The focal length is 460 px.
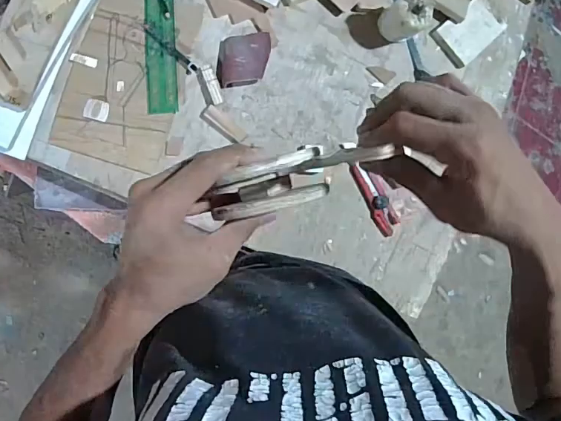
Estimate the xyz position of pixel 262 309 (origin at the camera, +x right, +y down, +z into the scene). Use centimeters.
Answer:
(-1.4, 8.2, 37.2)

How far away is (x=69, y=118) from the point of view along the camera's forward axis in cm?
64.9

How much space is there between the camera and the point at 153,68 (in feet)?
2.161

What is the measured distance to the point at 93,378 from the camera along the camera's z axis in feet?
1.005

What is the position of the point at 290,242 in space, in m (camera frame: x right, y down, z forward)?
(0.016, 0.050, 0.717)

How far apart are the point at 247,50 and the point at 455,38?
353 millimetres

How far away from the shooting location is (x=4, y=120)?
0.610 meters

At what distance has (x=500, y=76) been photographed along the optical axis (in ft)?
2.453

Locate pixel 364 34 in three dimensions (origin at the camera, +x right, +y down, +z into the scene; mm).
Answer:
(140, -294, 712)

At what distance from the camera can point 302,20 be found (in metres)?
0.693

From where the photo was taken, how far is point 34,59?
1.963 ft

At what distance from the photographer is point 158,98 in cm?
66.3

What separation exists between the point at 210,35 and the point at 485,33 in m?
0.477

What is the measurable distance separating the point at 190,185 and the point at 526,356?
0.992 ft

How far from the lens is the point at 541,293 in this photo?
0.958 feet

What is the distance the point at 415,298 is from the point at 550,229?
1.628ft
